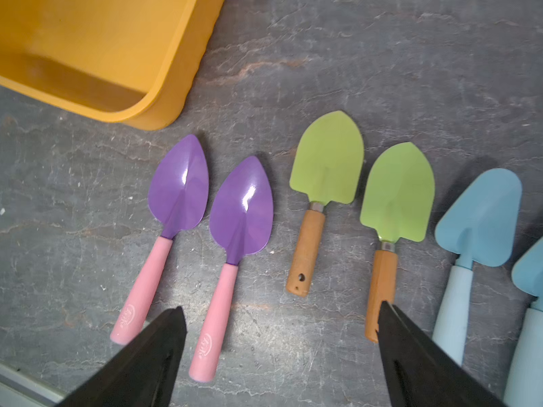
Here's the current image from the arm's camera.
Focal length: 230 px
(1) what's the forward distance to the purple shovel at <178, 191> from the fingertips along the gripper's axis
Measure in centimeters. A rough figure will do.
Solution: 18 cm
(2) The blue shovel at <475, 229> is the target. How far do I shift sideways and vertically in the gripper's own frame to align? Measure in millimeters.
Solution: Right: 201 mm, down: 44 mm
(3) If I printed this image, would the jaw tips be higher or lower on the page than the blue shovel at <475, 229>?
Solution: Lower
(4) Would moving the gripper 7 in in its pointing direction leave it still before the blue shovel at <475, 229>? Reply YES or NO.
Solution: NO
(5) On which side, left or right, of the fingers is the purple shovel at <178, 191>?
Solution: Left
